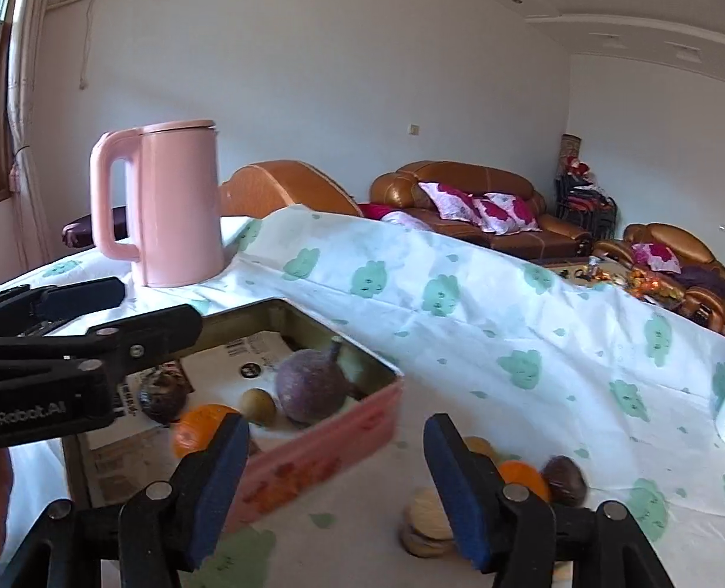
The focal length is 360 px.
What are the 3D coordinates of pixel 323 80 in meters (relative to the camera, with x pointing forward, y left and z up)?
(2.324, 0.255, 1.588)

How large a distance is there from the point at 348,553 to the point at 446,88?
3451 millimetres

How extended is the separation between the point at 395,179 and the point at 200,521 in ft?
9.155

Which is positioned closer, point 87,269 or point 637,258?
point 87,269

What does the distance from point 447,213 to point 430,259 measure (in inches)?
83.08

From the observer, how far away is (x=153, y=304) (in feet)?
1.218

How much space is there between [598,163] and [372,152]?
3.014m

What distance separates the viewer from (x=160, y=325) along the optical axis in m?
0.124

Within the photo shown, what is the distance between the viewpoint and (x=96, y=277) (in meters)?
0.415

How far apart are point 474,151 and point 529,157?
932 mm

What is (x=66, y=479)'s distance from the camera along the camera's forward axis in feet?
0.355

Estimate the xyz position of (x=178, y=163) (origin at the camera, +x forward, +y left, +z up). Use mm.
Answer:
(380, 220, 165)

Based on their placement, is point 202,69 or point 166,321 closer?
point 166,321

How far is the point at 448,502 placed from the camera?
0.083m

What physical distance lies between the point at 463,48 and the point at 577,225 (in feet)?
7.347

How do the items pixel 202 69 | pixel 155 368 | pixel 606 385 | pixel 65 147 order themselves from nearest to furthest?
pixel 155 368 < pixel 606 385 < pixel 65 147 < pixel 202 69

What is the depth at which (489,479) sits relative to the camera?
3.10 inches

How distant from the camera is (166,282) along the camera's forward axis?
41.8 centimetres

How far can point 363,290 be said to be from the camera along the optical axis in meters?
0.444

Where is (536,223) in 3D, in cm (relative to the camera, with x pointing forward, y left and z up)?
(304.3, -161.6, 68.1)

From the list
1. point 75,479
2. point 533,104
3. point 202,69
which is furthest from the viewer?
point 533,104

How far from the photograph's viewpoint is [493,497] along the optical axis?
0.233 ft

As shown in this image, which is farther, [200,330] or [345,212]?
[345,212]
